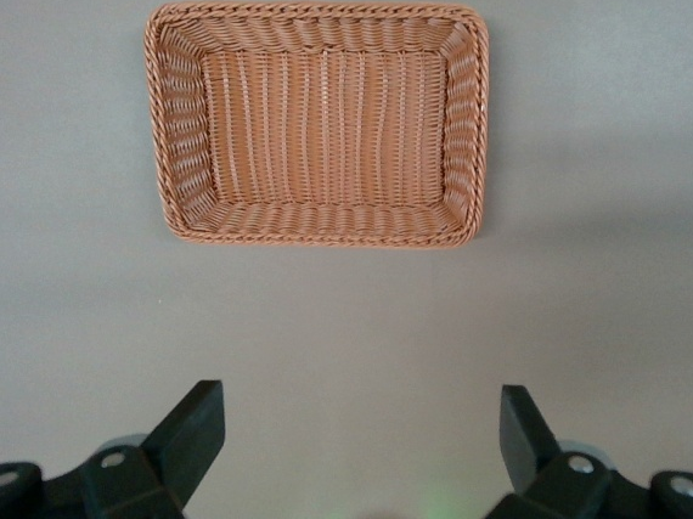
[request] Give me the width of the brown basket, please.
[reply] 24.3 cm
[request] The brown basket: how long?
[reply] 34.4 cm
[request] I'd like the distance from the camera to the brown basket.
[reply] 53.8 cm
